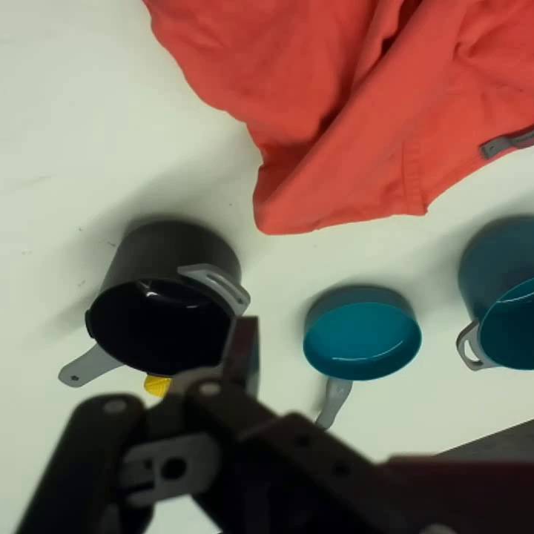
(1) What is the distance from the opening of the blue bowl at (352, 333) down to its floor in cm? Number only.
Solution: 1.9
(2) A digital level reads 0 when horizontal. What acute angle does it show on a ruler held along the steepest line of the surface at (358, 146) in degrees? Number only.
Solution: 22
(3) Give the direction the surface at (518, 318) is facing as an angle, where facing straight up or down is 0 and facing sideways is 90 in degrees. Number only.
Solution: 71
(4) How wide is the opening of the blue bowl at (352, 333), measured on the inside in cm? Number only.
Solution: 10.1
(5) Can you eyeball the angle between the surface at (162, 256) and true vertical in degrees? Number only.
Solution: 7
